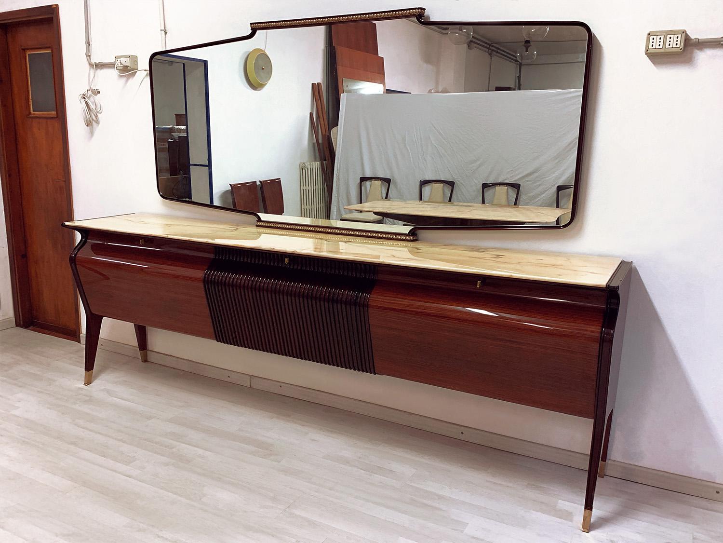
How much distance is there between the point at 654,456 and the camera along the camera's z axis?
2.25 metres

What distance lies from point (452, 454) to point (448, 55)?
165 cm

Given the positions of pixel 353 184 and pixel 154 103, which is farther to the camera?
pixel 154 103

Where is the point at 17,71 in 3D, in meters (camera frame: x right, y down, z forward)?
(-2.20, -1.28, 3.70)

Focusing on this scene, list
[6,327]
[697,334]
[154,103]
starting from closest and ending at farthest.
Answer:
[697,334]
[154,103]
[6,327]

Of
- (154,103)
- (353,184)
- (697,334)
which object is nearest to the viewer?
(697,334)

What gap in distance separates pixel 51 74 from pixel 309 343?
99.0 inches

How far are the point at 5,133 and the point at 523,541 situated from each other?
382 centimetres

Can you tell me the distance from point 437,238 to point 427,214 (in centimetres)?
13

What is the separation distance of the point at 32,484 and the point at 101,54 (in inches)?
89.8

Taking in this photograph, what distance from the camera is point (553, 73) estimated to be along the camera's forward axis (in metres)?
2.10

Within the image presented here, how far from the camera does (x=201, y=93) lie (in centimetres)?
289

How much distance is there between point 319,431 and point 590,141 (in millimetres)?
1688

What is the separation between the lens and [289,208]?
2.71 meters

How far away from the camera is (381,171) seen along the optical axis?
2471 mm

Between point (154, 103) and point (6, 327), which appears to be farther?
point (6, 327)

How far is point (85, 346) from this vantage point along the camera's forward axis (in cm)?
353

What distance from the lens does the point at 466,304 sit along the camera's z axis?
6.70 ft

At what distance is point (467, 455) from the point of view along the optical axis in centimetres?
248

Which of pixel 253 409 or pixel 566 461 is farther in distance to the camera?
pixel 253 409

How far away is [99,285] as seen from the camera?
2957 millimetres

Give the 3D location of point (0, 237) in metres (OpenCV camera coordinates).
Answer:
(-2.44, -0.23, 3.91)

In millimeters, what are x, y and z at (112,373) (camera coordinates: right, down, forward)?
(-1432, 586, 3324)
